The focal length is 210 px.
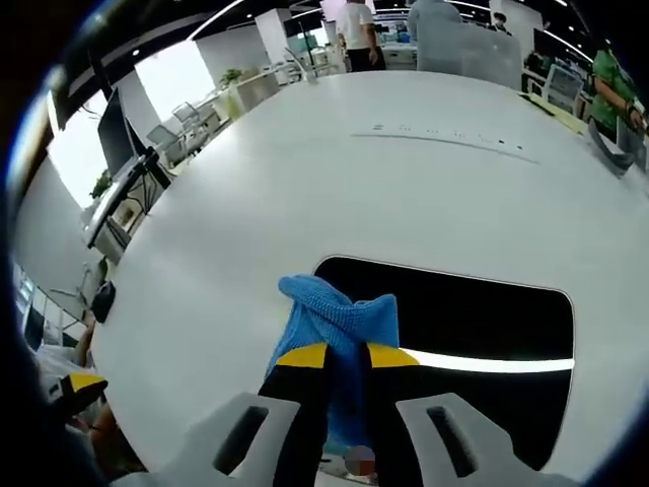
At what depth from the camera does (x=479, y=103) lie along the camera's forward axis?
0.315 m

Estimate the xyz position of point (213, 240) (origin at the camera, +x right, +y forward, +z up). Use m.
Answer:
(-0.149, 0.225, 0.009)

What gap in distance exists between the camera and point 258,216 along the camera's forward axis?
0.749ft

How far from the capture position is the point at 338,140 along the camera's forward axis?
0.288 meters

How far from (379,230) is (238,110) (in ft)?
12.459

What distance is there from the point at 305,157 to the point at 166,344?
29.7cm

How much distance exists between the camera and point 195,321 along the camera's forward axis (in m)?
0.169

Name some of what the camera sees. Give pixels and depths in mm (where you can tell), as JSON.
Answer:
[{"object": "dark rectangular mirror", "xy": [477, 315]}, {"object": "blue cleaning cloth", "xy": [340, 320], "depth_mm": 109}]

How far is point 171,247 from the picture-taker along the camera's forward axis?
24.6cm

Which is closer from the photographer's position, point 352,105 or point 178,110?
point 352,105

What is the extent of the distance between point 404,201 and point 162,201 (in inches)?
19.52

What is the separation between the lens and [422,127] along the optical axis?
271 mm

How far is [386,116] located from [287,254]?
29.6 centimetres

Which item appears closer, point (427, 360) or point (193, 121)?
point (427, 360)

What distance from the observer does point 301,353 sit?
0.303 feet

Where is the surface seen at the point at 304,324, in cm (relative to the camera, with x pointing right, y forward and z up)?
(-1.9, 12.0, -4.5)

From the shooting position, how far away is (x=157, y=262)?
0.779ft

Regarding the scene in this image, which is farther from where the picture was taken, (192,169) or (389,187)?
(192,169)
